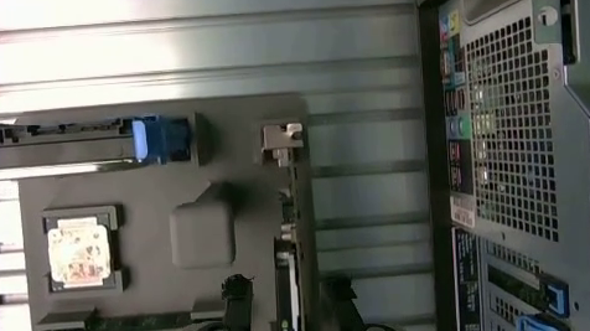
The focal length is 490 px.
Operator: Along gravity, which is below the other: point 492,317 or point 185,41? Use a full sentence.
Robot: The one that's lower is point 185,41.
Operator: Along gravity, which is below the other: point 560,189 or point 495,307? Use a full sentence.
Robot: The one that's lower is point 495,307.
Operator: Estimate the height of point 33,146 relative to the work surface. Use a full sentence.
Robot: Point 33,146 is 15.5cm above the work surface.
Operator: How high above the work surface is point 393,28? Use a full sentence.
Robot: Point 393,28 is 0.0cm above the work surface.
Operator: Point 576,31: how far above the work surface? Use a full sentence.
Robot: Relative to the work surface, the height of point 576,31 is 15.0cm.
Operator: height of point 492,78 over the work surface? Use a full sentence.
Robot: Relative to the work surface, the height of point 492,78 is 8.5cm.
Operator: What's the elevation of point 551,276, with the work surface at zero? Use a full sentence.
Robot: Point 551,276 is 13.2cm above the work surface.
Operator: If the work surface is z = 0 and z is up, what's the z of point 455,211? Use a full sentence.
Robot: Relative to the work surface, the height of point 455,211 is 2.1cm.
